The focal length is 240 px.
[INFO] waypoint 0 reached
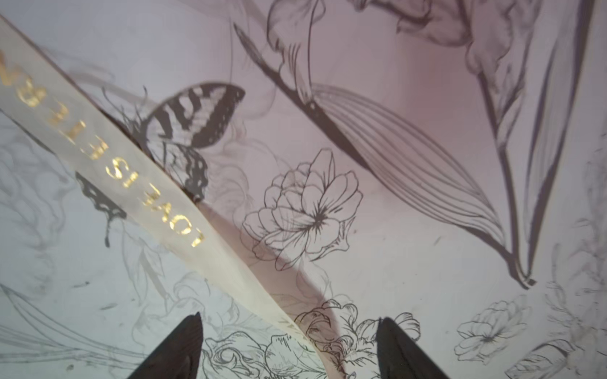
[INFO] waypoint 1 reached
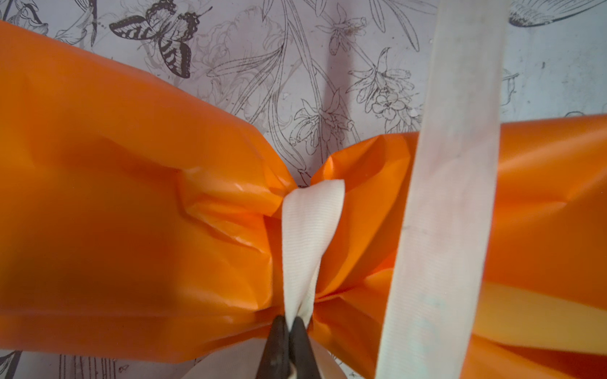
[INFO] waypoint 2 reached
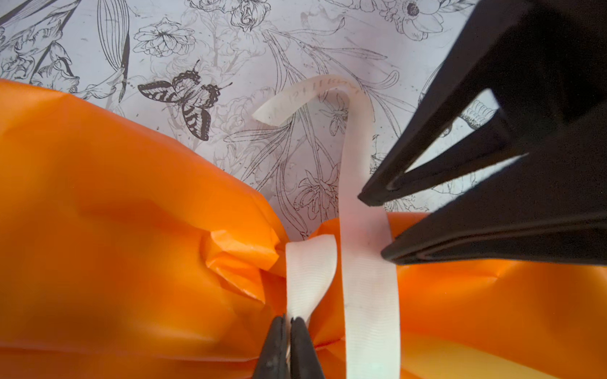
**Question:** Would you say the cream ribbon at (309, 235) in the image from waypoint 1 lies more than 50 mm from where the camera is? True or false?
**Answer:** true

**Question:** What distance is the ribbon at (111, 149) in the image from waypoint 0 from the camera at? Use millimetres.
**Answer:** Roughly 97 mm.

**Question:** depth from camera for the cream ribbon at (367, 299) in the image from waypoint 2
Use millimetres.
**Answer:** About 105 mm.

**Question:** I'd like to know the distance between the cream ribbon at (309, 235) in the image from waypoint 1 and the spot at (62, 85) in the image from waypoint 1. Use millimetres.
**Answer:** They're about 103 mm apart.

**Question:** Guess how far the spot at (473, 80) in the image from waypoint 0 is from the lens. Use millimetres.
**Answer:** 132 mm from the camera.

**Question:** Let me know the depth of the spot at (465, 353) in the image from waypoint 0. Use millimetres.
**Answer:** Approximately 193 mm.

